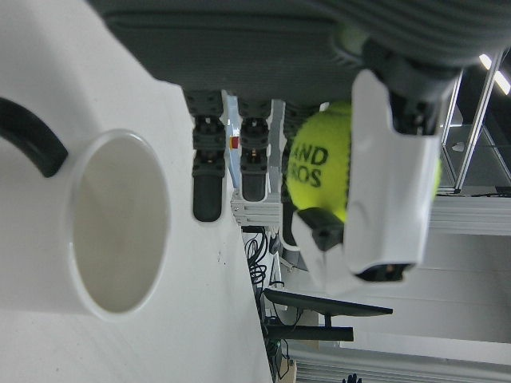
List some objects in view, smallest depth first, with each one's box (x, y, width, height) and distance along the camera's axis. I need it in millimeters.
- white mug: [0, 98, 169, 223]; 235 mm
- black monitor: [263, 289, 130, 53]; 982 mm

